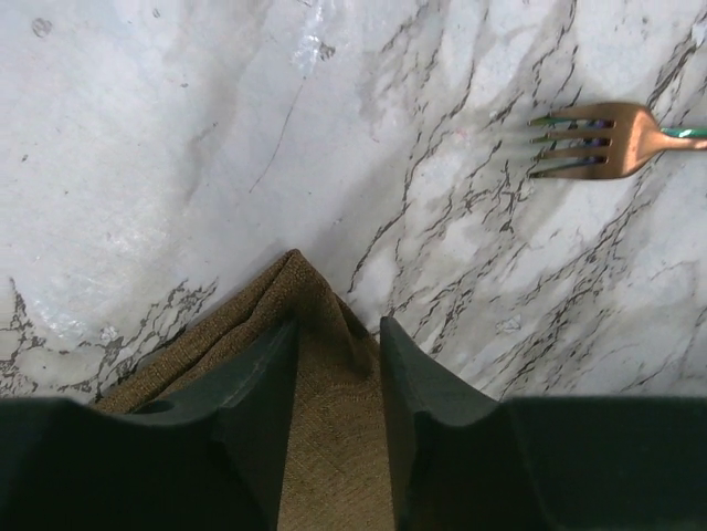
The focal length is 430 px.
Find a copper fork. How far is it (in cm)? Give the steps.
Pixel: (622, 135)
Edges: (617, 103), (618, 177)
Size in the image = √((618 − 617)² + (177 − 103)²) = 74 px
Physical size ≈ 2.6 cm
Distance from the camera = focal length × physical size / size in the image = 430 × 2.6 / 74 = 15.1 cm
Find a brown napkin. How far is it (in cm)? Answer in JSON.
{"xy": [337, 480], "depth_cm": 18.0}
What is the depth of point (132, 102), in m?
0.119
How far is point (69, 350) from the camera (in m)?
0.141
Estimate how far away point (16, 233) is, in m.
0.125
